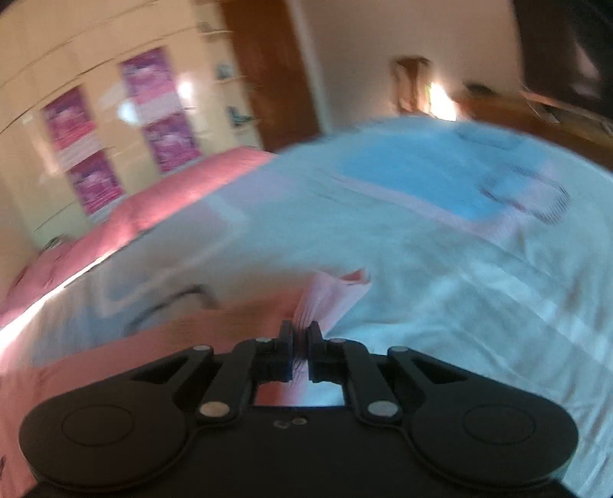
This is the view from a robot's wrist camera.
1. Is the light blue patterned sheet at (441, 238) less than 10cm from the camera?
no
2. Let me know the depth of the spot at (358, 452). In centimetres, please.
Close to 4.5cm.
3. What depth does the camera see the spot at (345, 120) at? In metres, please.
Depth: 2.855m.
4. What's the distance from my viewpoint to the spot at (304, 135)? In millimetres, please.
Approximately 3027mm.
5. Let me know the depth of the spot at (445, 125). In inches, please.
Roughly 18.9in from the viewpoint.
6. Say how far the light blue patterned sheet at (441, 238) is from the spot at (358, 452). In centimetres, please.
Roughly 26.7cm.
